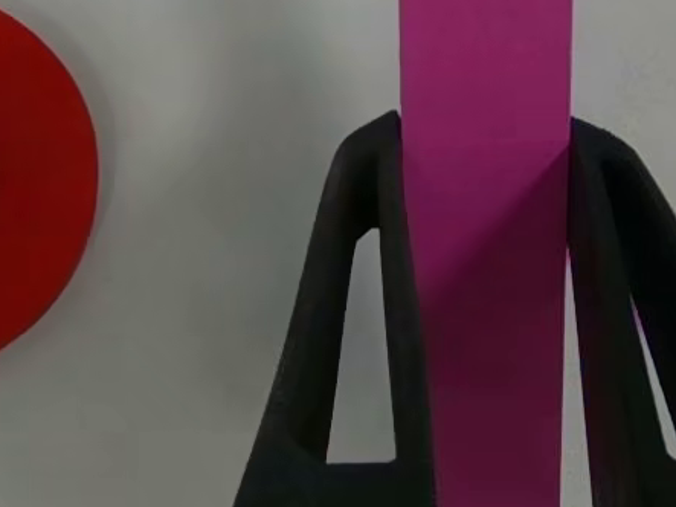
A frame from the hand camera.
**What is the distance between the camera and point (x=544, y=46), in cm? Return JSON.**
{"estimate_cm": 10.9}

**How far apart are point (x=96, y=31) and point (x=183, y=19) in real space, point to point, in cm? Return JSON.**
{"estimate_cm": 1.6}

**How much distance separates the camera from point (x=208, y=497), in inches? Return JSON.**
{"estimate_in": 6.7}

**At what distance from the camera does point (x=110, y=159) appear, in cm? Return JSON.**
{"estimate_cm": 18.1}

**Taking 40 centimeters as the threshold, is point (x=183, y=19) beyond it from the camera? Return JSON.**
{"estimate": false}

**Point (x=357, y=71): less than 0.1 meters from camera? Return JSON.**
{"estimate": false}

